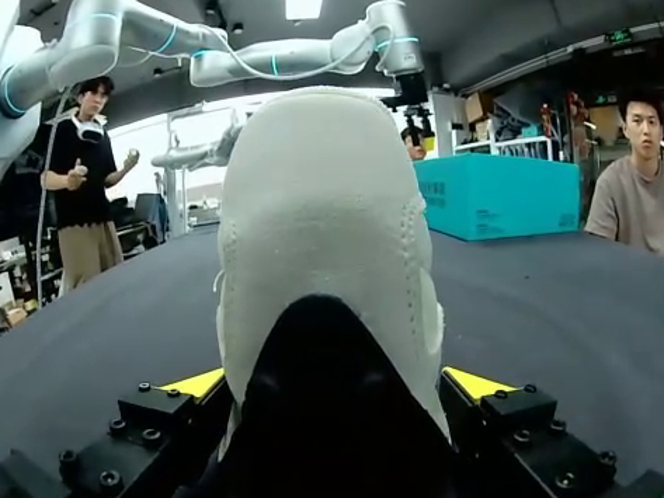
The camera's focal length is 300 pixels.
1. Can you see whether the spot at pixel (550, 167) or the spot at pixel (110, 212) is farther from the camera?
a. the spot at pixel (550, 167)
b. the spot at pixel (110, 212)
b.
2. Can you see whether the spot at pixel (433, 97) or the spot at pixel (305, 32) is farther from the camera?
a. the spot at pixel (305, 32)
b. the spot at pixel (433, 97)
b.
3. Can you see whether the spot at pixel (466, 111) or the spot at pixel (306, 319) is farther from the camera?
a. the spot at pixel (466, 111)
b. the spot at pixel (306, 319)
a.
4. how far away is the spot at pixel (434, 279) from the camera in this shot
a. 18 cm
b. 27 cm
b.
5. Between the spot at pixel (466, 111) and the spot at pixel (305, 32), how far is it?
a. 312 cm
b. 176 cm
a.
